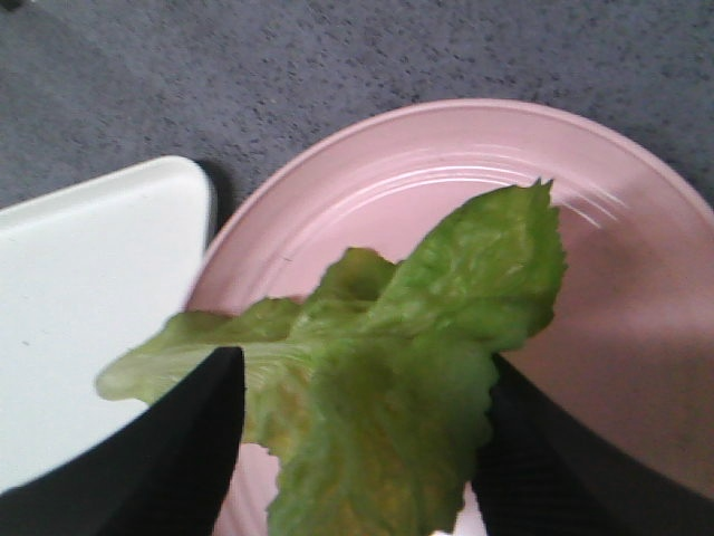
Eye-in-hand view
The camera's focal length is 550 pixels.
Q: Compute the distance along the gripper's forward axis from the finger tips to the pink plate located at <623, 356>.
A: 4.5 cm
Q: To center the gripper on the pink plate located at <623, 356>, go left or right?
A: right
